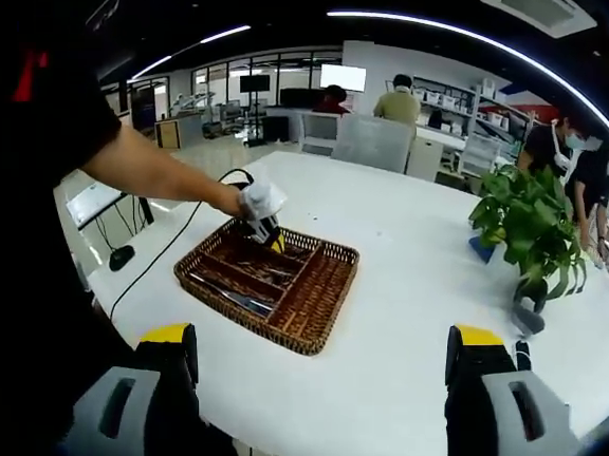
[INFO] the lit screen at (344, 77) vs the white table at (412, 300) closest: the white table
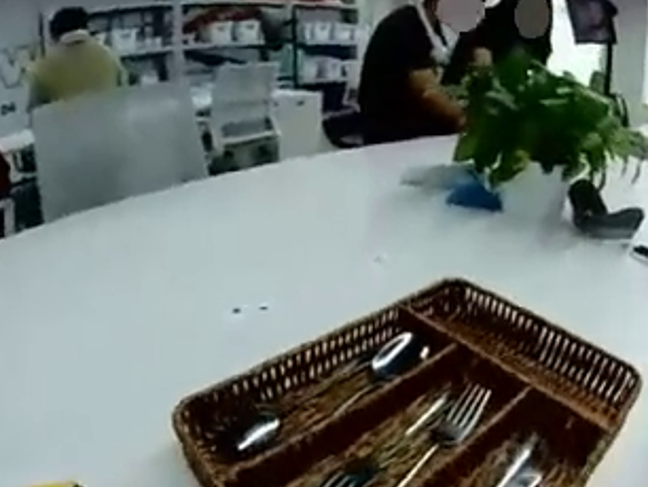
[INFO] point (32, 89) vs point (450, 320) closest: point (450, 320)
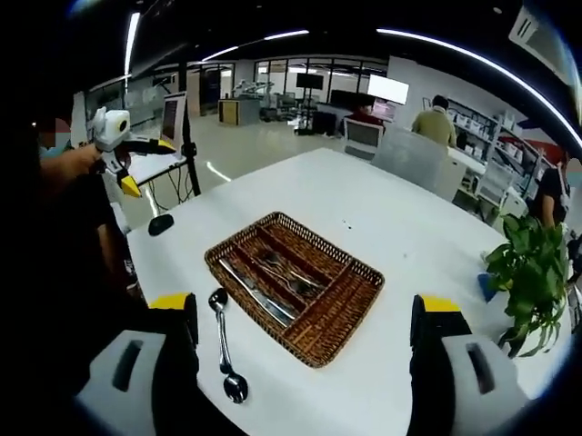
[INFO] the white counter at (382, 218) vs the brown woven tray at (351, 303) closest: the brown woven tray
